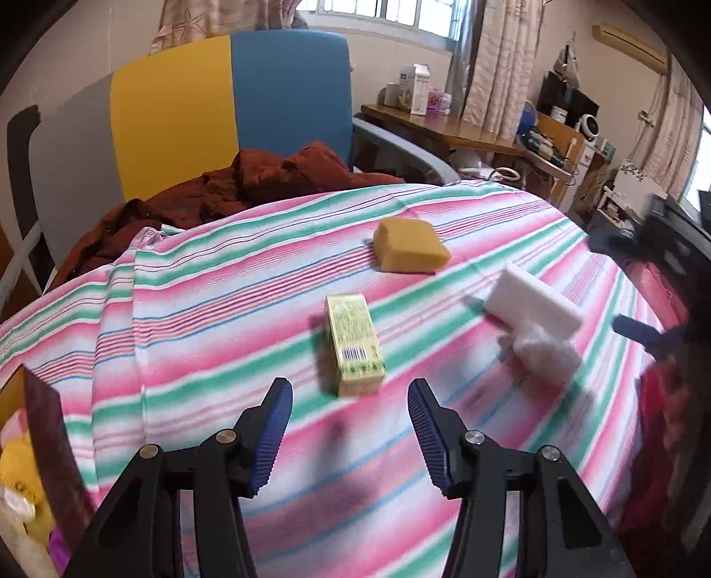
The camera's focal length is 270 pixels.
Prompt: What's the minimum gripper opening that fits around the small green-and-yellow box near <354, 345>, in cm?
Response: 3.2

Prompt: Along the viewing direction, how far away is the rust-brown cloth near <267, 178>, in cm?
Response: 41.5

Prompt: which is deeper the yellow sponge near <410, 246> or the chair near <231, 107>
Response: chair

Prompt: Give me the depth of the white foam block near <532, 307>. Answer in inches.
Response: 8.3

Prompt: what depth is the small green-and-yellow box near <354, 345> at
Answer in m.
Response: 0.184

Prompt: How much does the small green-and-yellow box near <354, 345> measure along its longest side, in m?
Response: 0.075

